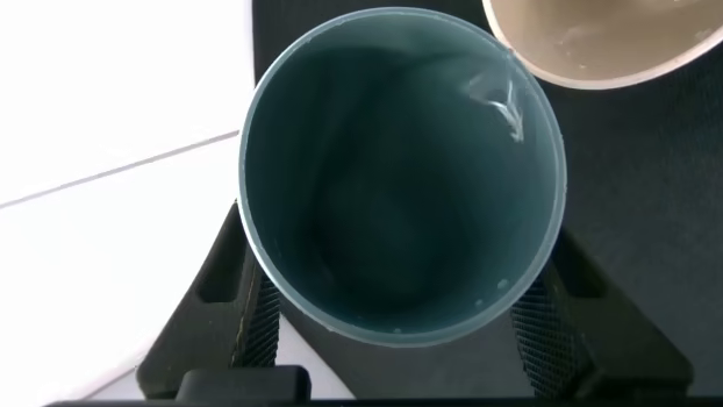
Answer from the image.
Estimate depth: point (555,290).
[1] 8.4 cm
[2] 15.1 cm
1
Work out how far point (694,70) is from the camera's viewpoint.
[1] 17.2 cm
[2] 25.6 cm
1
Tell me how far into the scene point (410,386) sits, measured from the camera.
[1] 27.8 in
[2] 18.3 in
2
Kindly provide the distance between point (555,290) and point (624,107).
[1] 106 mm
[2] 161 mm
2
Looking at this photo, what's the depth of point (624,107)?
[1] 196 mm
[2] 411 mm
1
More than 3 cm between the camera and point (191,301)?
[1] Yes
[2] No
1
